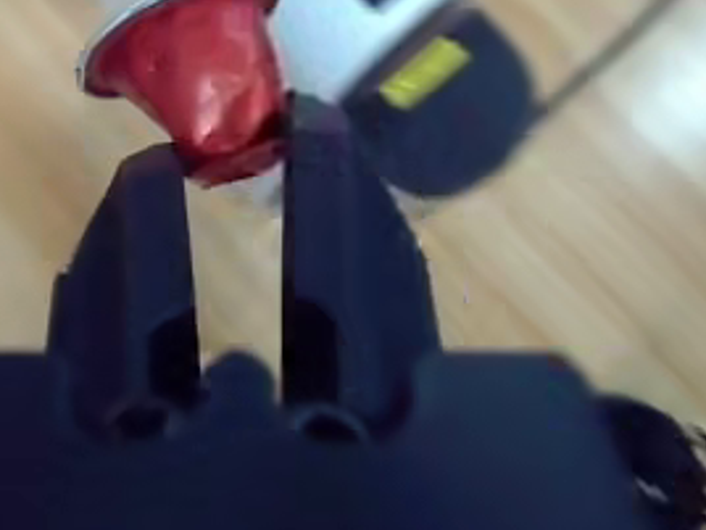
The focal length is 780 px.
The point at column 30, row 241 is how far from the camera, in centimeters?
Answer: 46.1 cm.
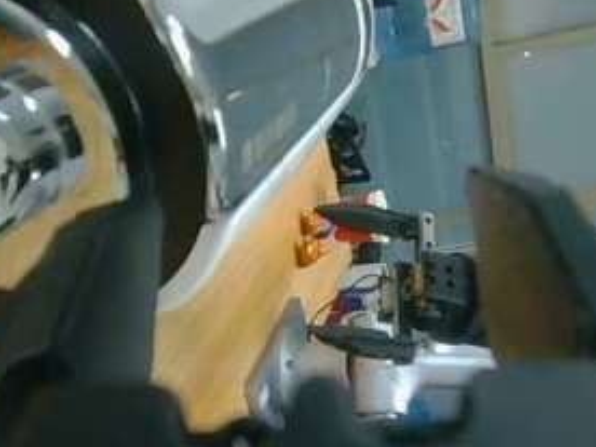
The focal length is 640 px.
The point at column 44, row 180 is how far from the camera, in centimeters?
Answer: 12.0 cm.
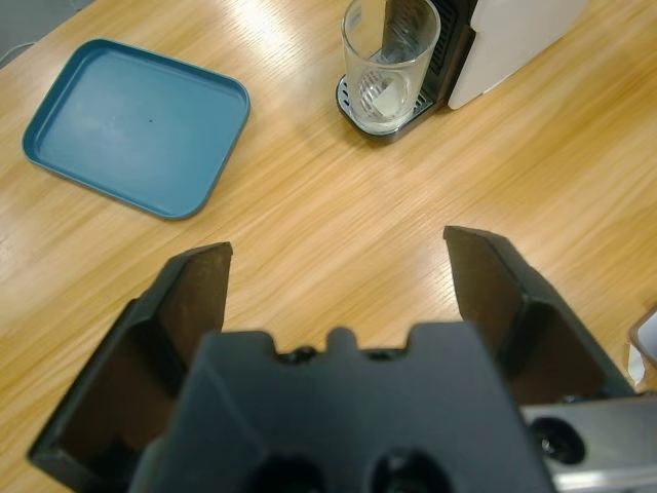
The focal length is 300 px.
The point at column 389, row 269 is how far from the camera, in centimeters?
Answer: 30.1 cm.
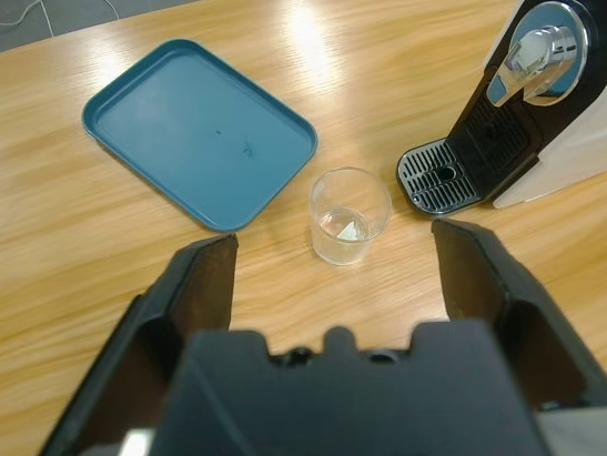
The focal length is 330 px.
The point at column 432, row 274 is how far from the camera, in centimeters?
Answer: 34.0 cm.
